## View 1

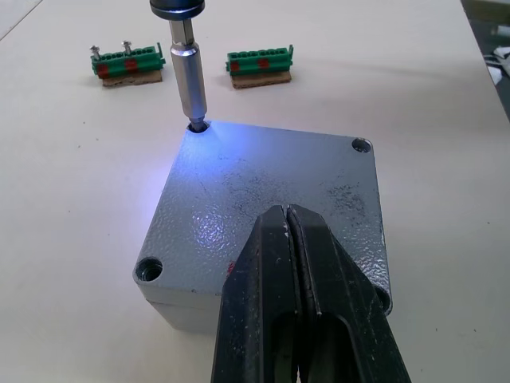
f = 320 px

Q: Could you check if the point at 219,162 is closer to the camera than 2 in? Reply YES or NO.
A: NO.
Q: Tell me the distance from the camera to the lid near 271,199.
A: Roughly 4.3 in.
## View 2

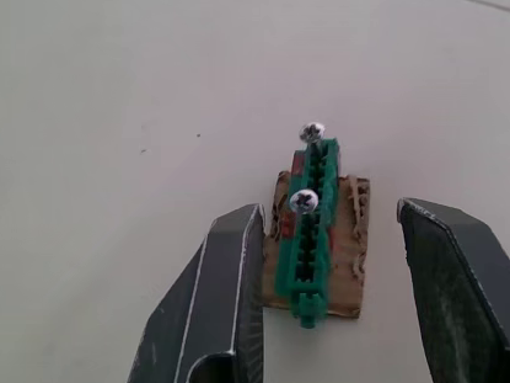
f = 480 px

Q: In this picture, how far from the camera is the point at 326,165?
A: Roughly 4.8 in.
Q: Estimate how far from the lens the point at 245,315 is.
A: Roughly 2.6 in.
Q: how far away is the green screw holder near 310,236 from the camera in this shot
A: Roughly 4.6 in.
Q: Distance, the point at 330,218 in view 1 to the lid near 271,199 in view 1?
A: Roughly 0.8 in.
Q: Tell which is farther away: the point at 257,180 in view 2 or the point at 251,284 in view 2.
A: The point at 257,180 in view 2.
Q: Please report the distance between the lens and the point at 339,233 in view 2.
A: Roughly 5.0 in.
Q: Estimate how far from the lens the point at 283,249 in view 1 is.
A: Roughly 3.0 in.
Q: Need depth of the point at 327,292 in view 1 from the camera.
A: Roughly 2.4 in.
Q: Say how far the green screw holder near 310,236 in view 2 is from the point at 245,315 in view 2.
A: Roughly 2.1 in.
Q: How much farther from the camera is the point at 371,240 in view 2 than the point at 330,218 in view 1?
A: 1.1 in.
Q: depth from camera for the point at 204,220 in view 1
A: Roughly 4.1 in.
